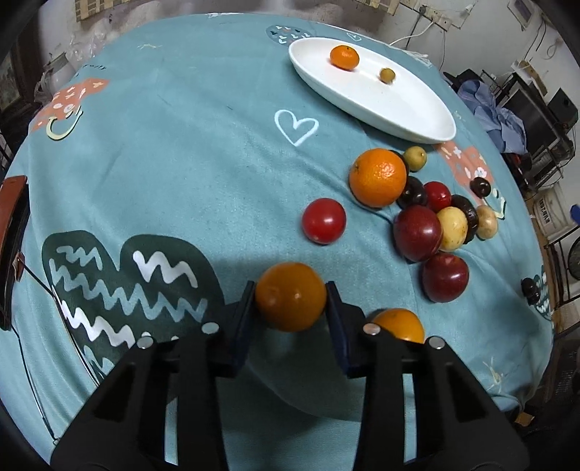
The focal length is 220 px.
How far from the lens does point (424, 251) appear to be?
136 mm

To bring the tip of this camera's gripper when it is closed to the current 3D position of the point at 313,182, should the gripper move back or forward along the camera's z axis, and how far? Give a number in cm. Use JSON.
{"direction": "forward", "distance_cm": 3.7}

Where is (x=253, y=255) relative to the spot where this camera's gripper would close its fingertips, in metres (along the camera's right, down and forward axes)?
(-0.022, -0.019, 0.006)

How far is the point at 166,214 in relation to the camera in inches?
5.25

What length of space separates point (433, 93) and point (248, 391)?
0.452m

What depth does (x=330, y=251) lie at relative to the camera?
0.148 m

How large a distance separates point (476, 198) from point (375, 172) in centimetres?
20.6

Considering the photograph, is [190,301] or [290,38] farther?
[290,38]

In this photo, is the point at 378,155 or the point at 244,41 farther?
the point at 244,41

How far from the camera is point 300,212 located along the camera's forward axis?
156 mm

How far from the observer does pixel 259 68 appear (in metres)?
0.229

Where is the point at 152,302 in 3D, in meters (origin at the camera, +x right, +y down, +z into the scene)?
(-0.079, 0.041, 0.105)

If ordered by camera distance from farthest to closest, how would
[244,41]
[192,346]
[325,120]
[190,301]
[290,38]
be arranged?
[290,38] > [244,41] > [325,120] > [190,301] > [192,346]

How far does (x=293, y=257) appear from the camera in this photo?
141 millimetres

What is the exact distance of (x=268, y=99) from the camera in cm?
20.2

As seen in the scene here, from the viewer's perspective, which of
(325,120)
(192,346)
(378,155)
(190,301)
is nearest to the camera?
(192,346)

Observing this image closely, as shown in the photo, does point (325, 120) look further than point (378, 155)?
Yes

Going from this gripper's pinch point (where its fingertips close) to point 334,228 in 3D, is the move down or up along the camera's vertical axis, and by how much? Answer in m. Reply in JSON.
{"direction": "up", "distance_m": 0.036}

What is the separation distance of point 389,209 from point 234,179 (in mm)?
124

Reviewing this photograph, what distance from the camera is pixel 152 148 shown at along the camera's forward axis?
15.0cm

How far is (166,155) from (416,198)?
0.204 m

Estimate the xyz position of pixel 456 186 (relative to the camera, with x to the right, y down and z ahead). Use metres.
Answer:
(0.208, -0.054, 0.216)

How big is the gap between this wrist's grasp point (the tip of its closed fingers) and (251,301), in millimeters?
35

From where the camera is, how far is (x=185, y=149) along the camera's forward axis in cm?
15.7

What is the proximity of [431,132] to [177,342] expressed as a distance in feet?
1.107

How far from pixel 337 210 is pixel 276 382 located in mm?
111

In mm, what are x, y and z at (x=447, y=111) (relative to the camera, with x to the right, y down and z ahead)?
(247, -187, 248)
